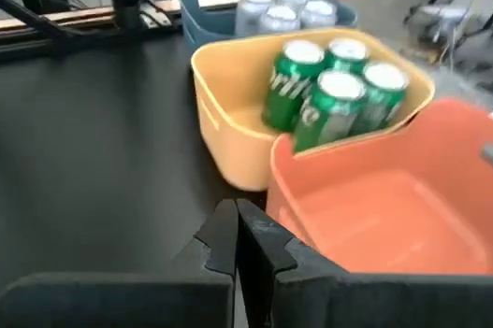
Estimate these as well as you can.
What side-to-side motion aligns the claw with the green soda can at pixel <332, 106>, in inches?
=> Relative to the jaws, the side-to-side position of the green soda can at pixel <332, 106> is 5.1 in to the right.
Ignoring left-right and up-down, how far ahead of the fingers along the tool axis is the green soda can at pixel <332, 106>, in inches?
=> Only counting the approach direction, the green soda can at pixel <332, 106> is forward of the fingertip plane by 9.5 in.
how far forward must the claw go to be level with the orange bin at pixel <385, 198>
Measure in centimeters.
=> In the pointing direction, the distance still to close between the jaws and the orange bin at pixel <385, 198> is 25.2 cm.
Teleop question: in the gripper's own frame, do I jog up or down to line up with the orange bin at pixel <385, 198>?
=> In the gripper frame, the vertical direction toward the orange bin at pixel <385, 198> is down.
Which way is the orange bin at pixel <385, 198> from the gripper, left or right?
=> To line up with the orange bin at pixel <385, 198>, the gripper must shift right.
